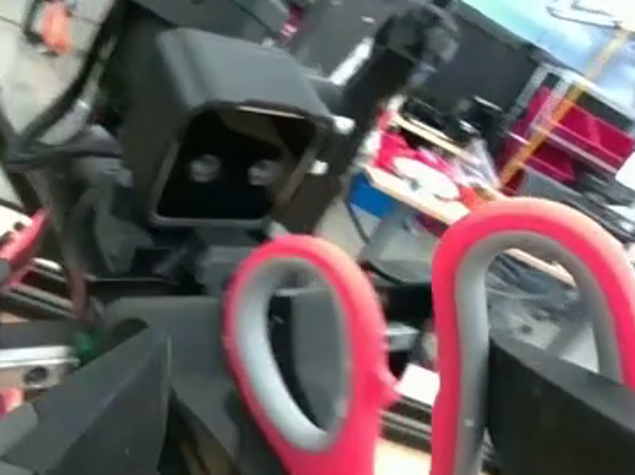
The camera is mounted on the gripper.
Operator: Which way, up or down in its own camera frame, should the end effector shift to point directly at the scissors at (326, 459)?
Robot: down
